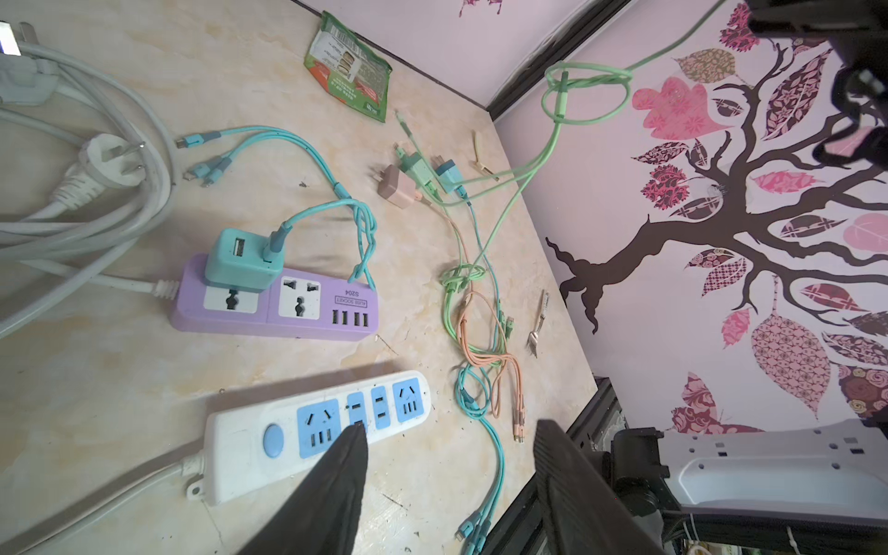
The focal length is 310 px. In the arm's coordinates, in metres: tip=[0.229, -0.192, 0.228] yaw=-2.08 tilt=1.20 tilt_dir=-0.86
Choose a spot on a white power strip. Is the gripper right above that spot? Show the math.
White power strip: pixel (312, 433)
Where the gripper would land: (257, 470)
Error right in the image ~ 0.032 m
Error up in the image ~ 0.023 m
Image right, in the arm's axes = (cos(yaw), sin(yaw)) = (cos(-2.08), sin(-2.08)) = (-0.487, -0.873)
Image up, in the arm's axes = (-sin(yaw), cos(yaw)) = (0.873, -0.487)
Move = error right * image right + error up * image up = 0.032 * (-0.487, -0.873) + 0.023 * (0.873, -0.487) = (0.004, -0.039) m
Goal = tip + move = (0.229, -0.192) + (0.004, -0.039) = (0.233, -0.231) m
Distance to move = sqrt(0.004**2 + (-0.039)**2) = 0.039 m
Lined up (within 0.02 m)? 0.039 >= 0.02, so no
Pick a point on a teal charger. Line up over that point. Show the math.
Teal charger: pixel (241, 262)
Where the gripper would land: (257, 470)
Error right in the image ~ -0.059 m
Error up in the image ~ 0.107 m
Image right, in the arm's axes = (cos(yaw), sin(yaw)) = (cos(-2.08), sin(-2.08)) = (-0.487, -0.873)
Image up, in the arm's axes = (-sin(yaw), cos(yaw)) = (0.873, -0.487)
Move = error right * image right + error up * image up = -0.059 * (-0.487, -0.873) + 0.107 * (0.873, -0.487) = (0.122, -0.001) m
Goal = tip + move = (0.229, -0.192) + (0.122, -0.001) = (0.351, -0.193) m
Distance to move = sqrt(0.122**2 + (-0.001)**2) = 0.122 m
Lined up already (within 0.02 m)? 0.122 >= 0.02, so no
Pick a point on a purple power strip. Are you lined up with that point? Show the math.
Purple power strip: pixel (274, 303)
Where the gripper would land: (257, 470)
Error right in the image ~ -0.023 m (measured in the arm's xy plane; from this camera angle, the point appears right of the landing spot)
Error up in the image ~ 0.107 m
Image right, in the arm's axes = (cos(yaw), sin(yaw)) = (cos(-2.08), sin(-2.08)) = (-0.487, -0.873)
Image up, in the arm's axes = (-sin(yaw), cos(yaw)) = (0.873, -0.487)
Move = error right * image right + error up * image up = -0.023 * (-0.487, -0.873) + 0.107 * (0.873, -0.487) = (0.105, -0.032) m
Goal = tip + move = (0.229, -0.192) + (0.105, -0.032) = (0.334, -0.224) m
Distance to move = sqrt(0.105**2 + (-0.032)**2) = 0.110 m
Lined up (within 0.02 m)? 0.110 >= 0.02, so no
